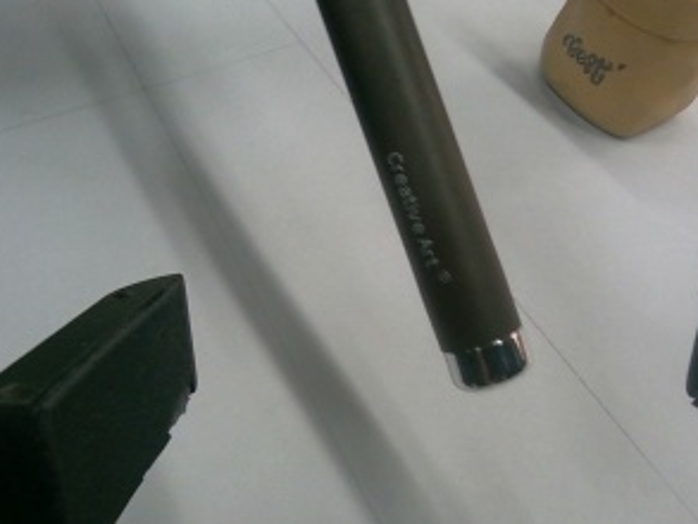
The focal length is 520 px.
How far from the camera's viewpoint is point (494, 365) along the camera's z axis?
0.335 ft

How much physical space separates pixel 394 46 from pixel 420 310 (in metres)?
0.12

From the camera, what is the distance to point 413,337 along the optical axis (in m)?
0.20

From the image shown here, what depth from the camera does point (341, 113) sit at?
27.7 cm

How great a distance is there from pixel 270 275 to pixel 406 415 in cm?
8.1

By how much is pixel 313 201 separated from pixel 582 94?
0.493 feet

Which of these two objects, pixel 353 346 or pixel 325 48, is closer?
pixel 353 346

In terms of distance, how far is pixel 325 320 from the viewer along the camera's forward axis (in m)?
0.21

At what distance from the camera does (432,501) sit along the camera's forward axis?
17.0 centimetres

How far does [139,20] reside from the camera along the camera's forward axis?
32.3cm

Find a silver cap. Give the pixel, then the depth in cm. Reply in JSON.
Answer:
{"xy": [489, 363], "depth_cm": 10.2}

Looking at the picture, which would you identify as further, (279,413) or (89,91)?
(89,91)

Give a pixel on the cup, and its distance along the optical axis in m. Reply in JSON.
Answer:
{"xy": [639, 55], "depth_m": 0.227}

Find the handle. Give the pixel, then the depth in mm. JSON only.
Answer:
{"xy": [425, 186], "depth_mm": 103}

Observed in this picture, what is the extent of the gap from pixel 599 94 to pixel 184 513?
257 mm

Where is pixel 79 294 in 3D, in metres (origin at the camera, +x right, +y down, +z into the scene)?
(-0.108, 0.013, 0.217)

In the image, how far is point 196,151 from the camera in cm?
26.2

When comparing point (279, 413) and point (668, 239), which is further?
point (668, 239)

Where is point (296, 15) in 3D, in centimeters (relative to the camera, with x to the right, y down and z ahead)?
(-3.2, -15.4, 32.8)

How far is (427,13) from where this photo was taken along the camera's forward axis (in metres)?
0.33
